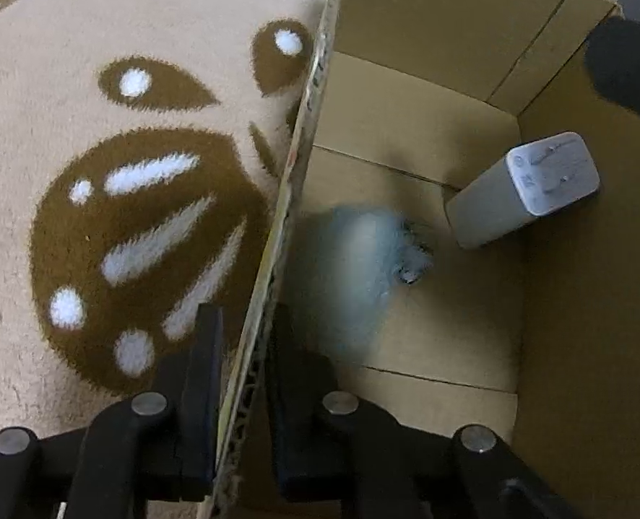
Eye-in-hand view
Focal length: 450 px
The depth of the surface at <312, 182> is 20 cm.
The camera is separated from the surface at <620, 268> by 15 cm.
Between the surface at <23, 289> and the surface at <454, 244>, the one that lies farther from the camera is the surface at <454, 244>.
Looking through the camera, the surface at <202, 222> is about 19 cm away.
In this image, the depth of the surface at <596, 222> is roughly 17 cm.
